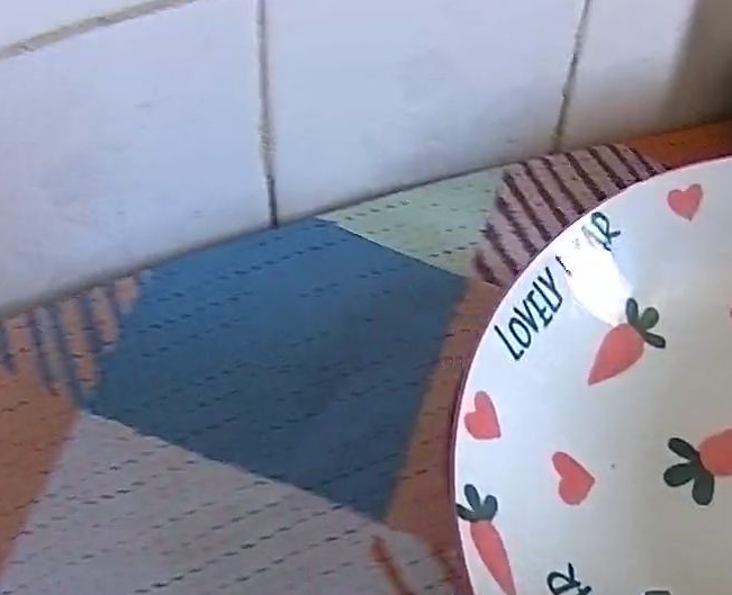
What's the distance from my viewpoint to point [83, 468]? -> Approximately 30 cm
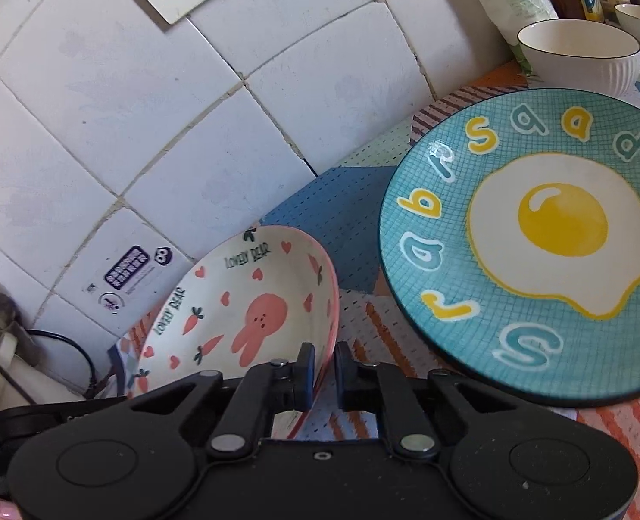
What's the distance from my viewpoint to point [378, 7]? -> Approximately 22 cm
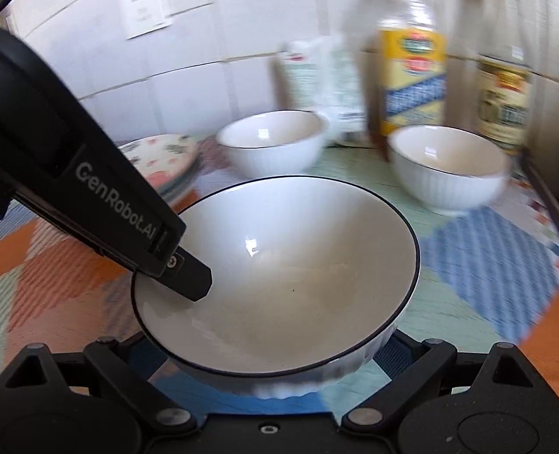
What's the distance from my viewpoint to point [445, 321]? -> Approximately 19 cm
